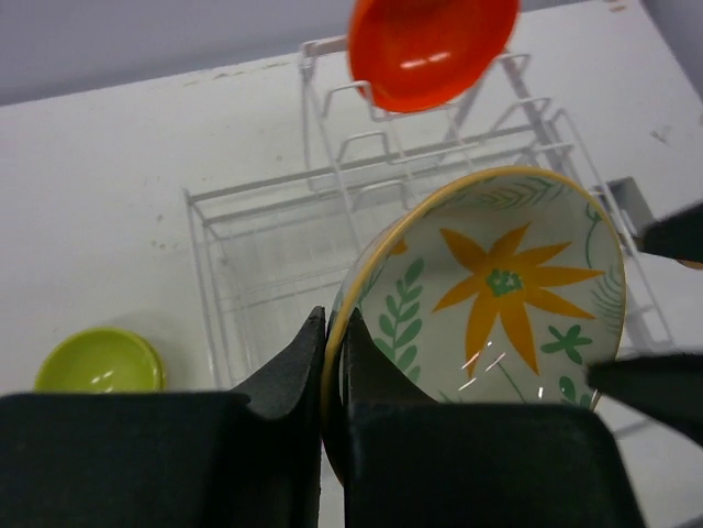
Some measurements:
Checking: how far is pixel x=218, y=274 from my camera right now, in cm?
49.8 cm

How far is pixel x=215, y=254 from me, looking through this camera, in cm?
50.4 cm

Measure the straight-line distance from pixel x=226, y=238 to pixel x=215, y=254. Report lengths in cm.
2.4 cm

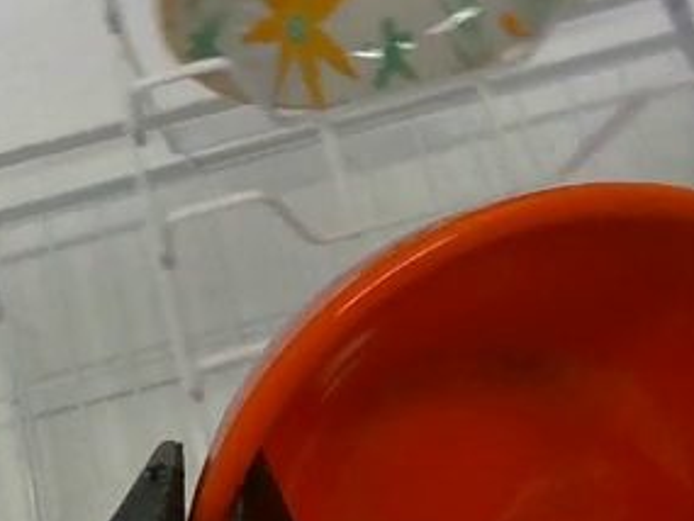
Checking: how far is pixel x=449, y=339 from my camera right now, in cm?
15.6 cm

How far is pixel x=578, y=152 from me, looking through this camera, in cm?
51.4 cm

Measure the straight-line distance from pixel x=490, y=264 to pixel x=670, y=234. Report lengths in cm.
2.5 cm

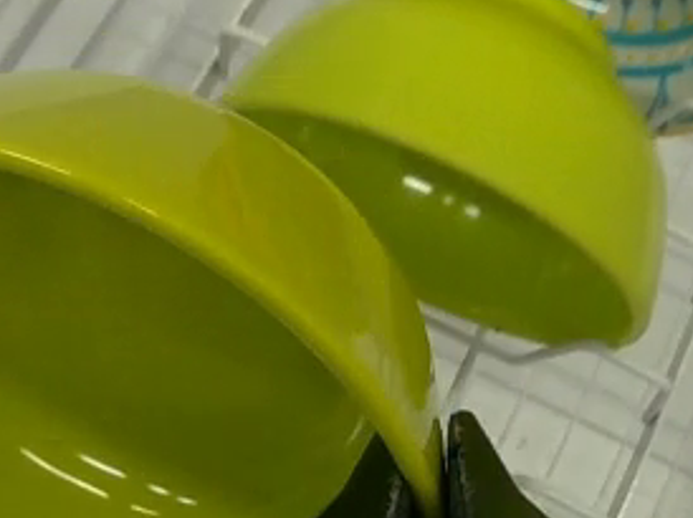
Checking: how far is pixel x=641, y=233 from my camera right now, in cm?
19.7 cm

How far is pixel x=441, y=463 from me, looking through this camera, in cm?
12.3 cm

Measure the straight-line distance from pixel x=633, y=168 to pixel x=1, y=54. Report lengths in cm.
43.7 cm

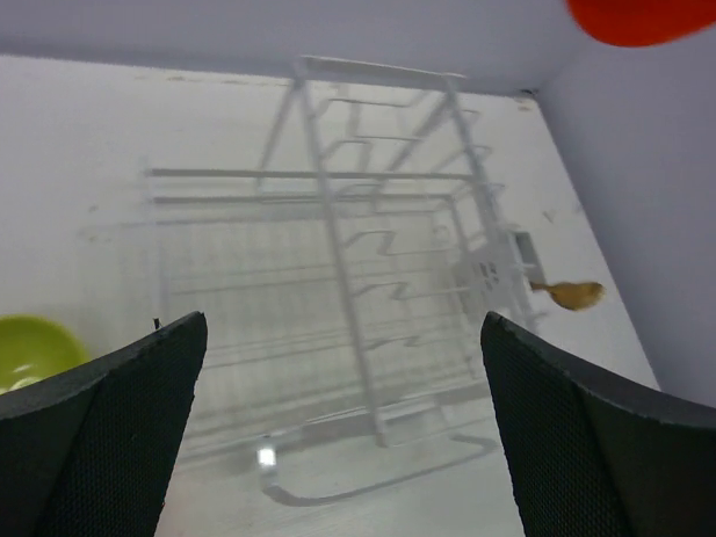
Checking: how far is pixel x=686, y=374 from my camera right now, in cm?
74.5 cm

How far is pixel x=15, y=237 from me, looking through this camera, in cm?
45.8 cm

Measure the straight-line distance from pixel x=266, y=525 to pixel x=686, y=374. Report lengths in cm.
71.3 cm

